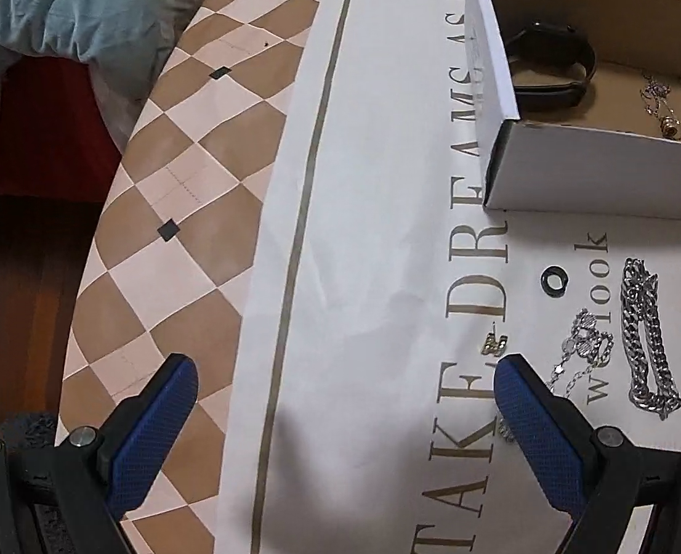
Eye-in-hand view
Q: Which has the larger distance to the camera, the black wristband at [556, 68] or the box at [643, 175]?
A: black wristband
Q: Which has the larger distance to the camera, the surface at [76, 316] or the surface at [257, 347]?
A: surface at [76, 316]
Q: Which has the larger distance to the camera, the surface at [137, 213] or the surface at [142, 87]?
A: surface at [142, 87]
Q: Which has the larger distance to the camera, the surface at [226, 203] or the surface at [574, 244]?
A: surface at [226, 203]
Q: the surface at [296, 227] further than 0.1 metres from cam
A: Yes.
